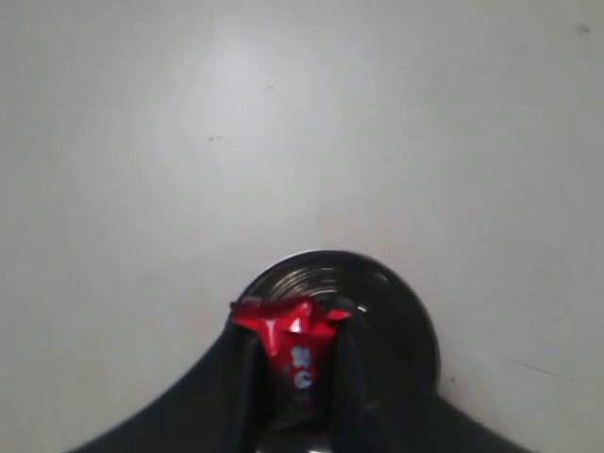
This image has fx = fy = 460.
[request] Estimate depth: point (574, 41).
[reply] 24.9 cm
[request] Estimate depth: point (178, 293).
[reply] 23.1 cm
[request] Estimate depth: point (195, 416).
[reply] 6.7 cm
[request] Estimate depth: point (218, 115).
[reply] 25.9 cm
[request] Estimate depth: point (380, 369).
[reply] 8.2 cm
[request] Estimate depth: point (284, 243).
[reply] 23.3 cm
